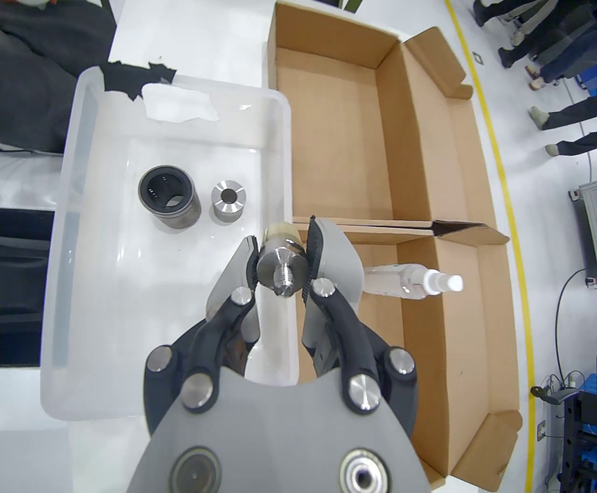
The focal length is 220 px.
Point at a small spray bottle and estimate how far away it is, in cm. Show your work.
Pixel: (410, 282)
Opposite edges: (413, 264), (413, 299)
Size in pixels = 299 - 264 = 35 px
Physical size ~ 3.9 cm
Distance = focal length * physical size / size in pixels = 220 * 3.9 / 35 = 24.5 cm
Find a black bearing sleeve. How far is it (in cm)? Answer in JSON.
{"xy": [169, 195], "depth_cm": 26.7}
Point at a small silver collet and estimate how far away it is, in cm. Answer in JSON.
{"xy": [228, 200], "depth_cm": 25.8}
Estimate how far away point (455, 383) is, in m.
0.283
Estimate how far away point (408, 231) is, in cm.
28.6
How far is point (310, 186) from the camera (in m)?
0.335
